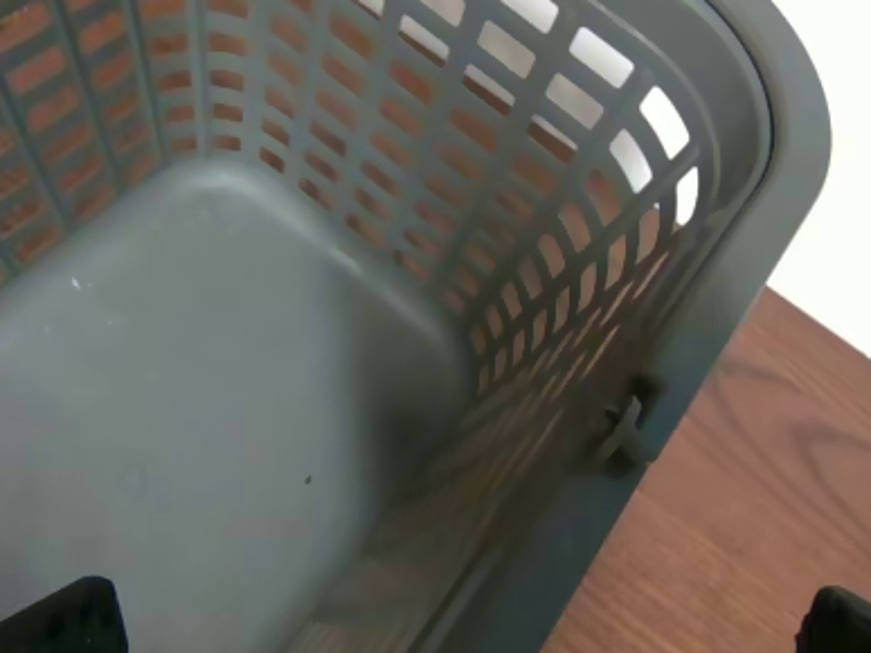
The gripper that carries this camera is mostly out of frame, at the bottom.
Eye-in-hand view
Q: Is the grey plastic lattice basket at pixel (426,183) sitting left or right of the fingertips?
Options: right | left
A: left
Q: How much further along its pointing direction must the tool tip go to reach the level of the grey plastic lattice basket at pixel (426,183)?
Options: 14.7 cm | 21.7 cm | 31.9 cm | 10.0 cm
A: 31.9 cm
